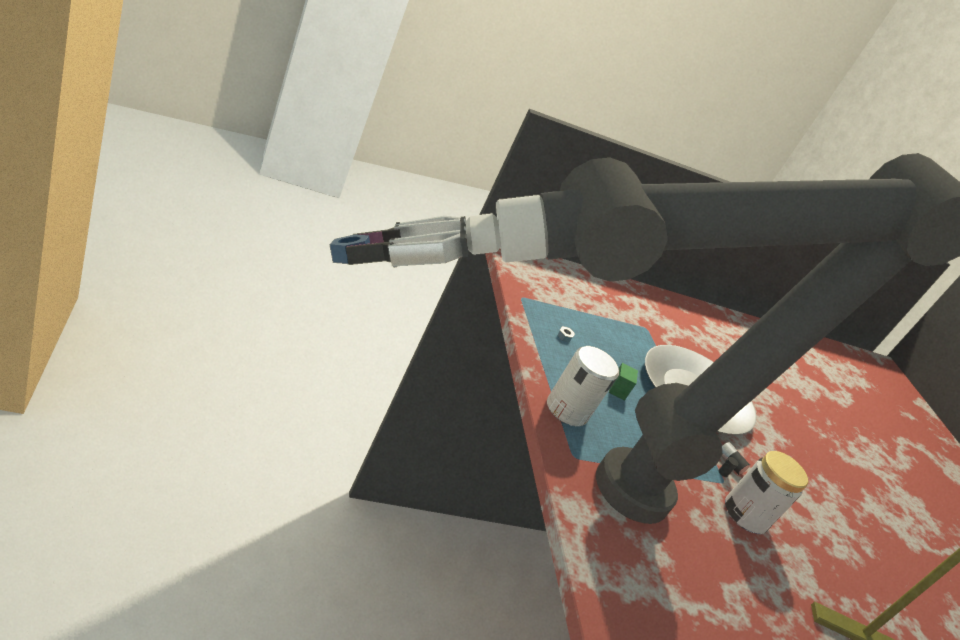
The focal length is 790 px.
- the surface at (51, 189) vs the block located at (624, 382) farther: surface at (51, 189)
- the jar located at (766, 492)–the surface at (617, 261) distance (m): 0.55
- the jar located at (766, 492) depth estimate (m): 1.17
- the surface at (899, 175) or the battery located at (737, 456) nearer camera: surface at (899, 175)
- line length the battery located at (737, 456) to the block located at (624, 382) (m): 0.22
